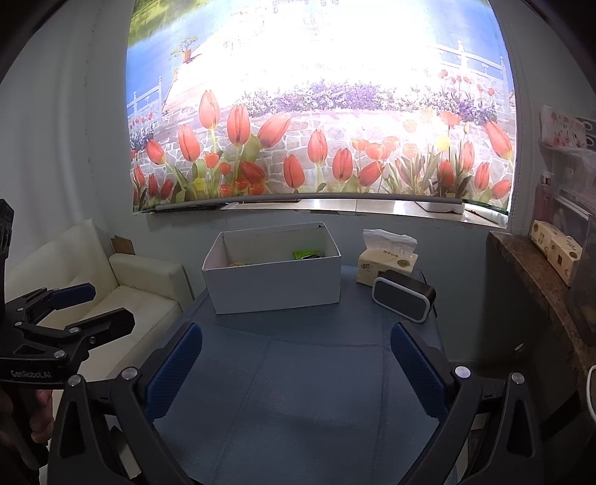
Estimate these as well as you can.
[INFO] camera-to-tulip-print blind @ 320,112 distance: 53.9cm
